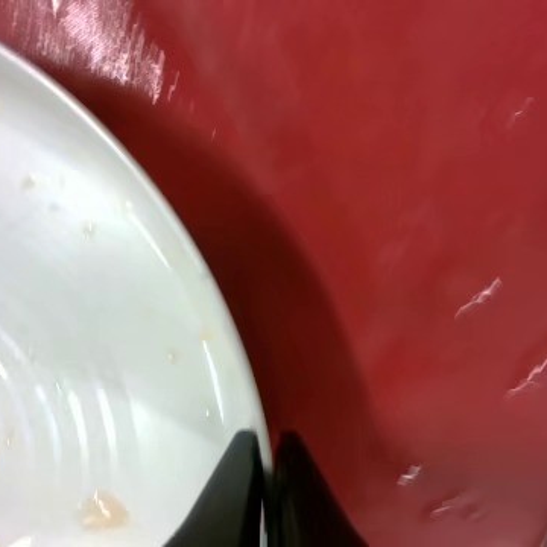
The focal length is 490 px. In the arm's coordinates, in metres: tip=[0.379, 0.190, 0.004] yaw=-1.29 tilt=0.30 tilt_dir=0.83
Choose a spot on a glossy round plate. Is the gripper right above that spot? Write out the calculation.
Glossy round plate: at (23, 397)
Where the gripper would land: (275, 424)
Gap right in the image ≈ -0.057 m
Gap up in the image ≈ 0.003 m
Image right, in the arm's axes = (cos(yaw), sin(yaw)) = (cos(-1.29), sin(-1.29)) = (0.277, -0.961)
Image up, in the arm's axes = (-sin(yaw), cos(yaw)) = (0.961, 0.277)
Move = gap right · image right + gap up · image up = -0.057 · (0.277, -0.961) + 0.003 · (0.961, 0.277) = (-0.013, 0.056) m
Target = tip + move = (0.379, 0.190) + (-0.013, 0.056) = (0.366, 0.246) m
Length of the move = √((-0.013)² + 0.056²) = 0.057 m
Lined up (within 0.02 m)? 0.057 ≥ 0.02, so no
